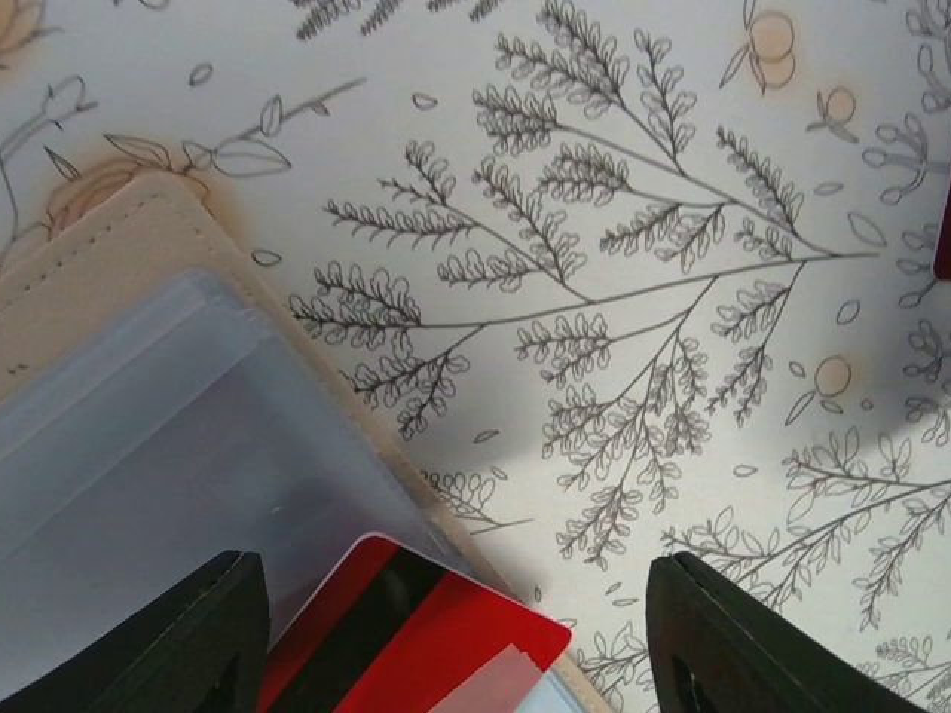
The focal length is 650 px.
Relative to the gripper's fingertips, the flat tan-beige card holder at 39,342 is positioned 7 cm left, 3 cm up and 2 cm forward.
